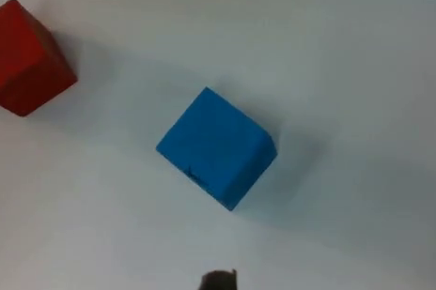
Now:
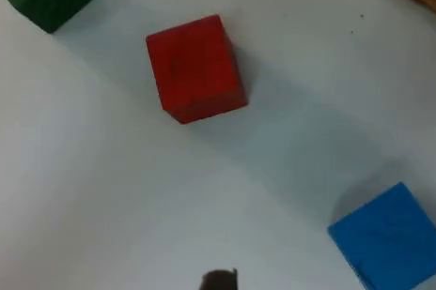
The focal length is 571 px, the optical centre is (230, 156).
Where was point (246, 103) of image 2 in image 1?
[76, 80]
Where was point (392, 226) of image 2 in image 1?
[208, 126]
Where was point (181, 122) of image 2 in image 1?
[18, 114]
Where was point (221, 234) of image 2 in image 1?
[82, 201]
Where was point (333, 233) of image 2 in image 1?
[161, 149]
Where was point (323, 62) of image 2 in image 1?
[135, 22]
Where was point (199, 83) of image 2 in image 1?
[10, 60]
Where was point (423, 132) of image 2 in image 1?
[236, 53]
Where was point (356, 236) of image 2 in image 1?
[180, 145]
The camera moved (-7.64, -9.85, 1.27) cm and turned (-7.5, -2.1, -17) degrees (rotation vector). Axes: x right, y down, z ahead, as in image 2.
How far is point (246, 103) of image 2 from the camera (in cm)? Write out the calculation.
In image 1: (76, 80)
Lens distortion: small
With the camera's turn undone = (76, 80) rotated by (7.5, 2.1, 17) degrees = (134, -36)
Shift in y = -36 - 103 = -139 px
Pixels from centre = -36 - 156 = -192 px
Depth = (focal length * move down - pixels from centre * move ahead) / shift = (571 * (-9.85) - (-192) * 1.27) / (-139) = (-5624.35 - (-243.84)) / (-139) = -5380.51 / (-139) = 38.7 cm
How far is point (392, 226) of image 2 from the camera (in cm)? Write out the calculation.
In image 1: (208, 126)
Lens distortion: small
With the camera's turn undone = (208, 126) rotated by (7.5, 2.1, 17) degrees = (249, 49)
Shift in y = 49 - 226 = -177 px
Pixels from centre = 49 - 156 = -107 px
Depth = (focal length * move down - pixels from centre * move ahead) / shift = (571 * (-9.85) - (-107) * 1.27) / (-177) = (-5624.35 - (-135.89)) / (-177) = -5488.46 / (-177) = 31.0 cm
